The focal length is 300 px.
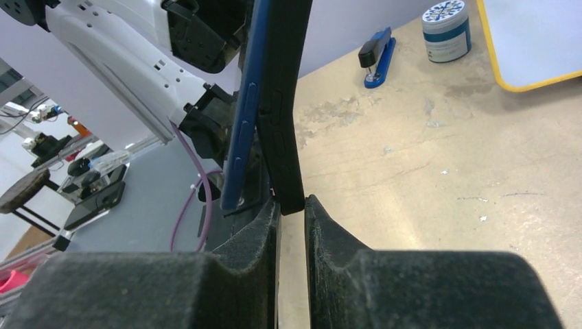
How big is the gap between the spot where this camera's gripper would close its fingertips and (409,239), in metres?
0.205

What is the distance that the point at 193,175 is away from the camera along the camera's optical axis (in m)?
0.594

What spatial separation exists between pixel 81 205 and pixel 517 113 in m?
0.896

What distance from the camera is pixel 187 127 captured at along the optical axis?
412 mm

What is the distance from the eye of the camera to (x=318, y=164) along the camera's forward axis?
0.453 metres

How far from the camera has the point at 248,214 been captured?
1.455 feet

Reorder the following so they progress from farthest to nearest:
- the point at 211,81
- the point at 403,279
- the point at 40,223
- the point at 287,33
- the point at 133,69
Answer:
the point at 40,223 → the point at 211,81 → the point at 133,69 → the point at 287,33 → the point at 403,279

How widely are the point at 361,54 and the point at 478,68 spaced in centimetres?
17.4

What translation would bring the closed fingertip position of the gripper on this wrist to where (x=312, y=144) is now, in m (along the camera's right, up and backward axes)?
(0.028, 0.057, -0.344)

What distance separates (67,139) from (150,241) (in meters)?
1.311

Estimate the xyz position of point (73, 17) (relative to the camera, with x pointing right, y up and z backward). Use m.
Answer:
(-0.267, 0.182, -0.351)

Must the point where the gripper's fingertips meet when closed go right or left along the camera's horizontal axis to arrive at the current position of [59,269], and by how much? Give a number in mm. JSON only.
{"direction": "left", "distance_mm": 25}

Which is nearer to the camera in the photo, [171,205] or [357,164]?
[357,164]

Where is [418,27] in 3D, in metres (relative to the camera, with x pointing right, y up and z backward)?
(0.242, 0.280, -0.584)

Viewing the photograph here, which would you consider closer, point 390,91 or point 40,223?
point 390,91

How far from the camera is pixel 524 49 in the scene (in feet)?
1.076

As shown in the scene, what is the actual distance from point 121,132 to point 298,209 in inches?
41.43

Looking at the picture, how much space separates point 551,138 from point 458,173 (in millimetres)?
96

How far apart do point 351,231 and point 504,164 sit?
6.99 inches

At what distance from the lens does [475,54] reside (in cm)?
45.2

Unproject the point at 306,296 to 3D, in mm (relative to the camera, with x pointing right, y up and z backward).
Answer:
(10, -135, -317)

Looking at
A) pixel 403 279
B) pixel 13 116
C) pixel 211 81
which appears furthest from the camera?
pixel 13 116

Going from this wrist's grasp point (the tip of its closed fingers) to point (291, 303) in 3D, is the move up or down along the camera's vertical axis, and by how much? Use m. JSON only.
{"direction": "down", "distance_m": 0.129}

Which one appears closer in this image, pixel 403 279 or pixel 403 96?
pixel 403 279

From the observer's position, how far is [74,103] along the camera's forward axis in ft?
2.972

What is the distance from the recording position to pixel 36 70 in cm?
82.4

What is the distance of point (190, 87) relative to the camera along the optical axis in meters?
0.412
